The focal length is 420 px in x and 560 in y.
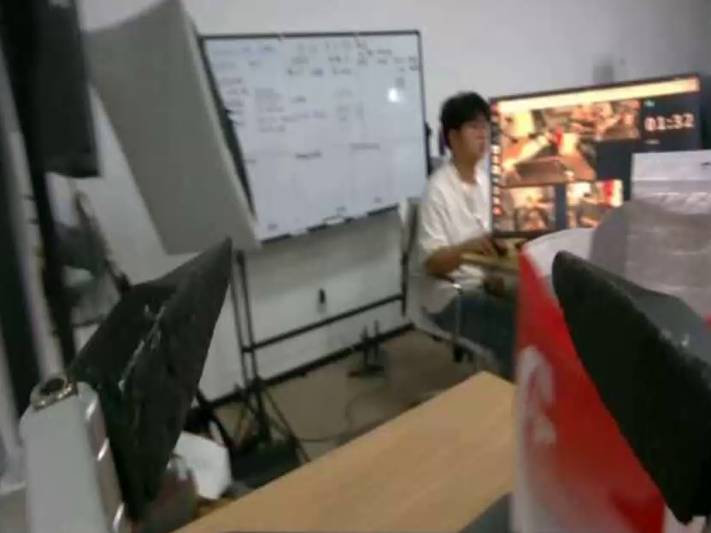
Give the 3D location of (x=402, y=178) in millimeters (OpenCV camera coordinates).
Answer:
(365, -522, 3259)

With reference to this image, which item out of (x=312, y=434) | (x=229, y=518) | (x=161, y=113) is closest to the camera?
(x=229, y=518)

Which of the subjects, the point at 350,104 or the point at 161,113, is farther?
the point at 350,104

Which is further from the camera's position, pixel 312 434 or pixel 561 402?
pixel 312 434

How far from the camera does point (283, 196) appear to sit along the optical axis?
2748mm

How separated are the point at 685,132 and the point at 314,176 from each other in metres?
2.06

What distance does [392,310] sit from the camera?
3379mm

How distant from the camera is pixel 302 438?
2357mm

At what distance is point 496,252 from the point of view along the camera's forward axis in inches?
65.41

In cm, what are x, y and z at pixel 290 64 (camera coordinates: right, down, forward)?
(-41.8, -98.5, 269.4)

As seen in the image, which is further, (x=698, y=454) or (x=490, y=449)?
(x=490, y=449)

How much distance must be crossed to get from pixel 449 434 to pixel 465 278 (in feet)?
4.27

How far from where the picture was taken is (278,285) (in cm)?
289.4

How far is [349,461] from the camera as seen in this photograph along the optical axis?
24.72 inches

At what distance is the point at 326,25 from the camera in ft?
9.44

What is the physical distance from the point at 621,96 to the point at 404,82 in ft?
6.59

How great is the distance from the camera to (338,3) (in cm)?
290.3

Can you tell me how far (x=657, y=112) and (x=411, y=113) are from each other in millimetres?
2070

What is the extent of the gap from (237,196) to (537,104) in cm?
108.9

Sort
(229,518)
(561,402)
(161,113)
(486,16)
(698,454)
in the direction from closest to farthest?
(698,454) → (561,402) → (229,518) → (161,113) → (486,16)

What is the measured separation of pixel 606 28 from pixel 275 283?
13.344ft

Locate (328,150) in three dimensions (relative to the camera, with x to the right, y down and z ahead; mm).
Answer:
(-187, -608, 2905)

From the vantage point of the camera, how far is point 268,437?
214.9cm
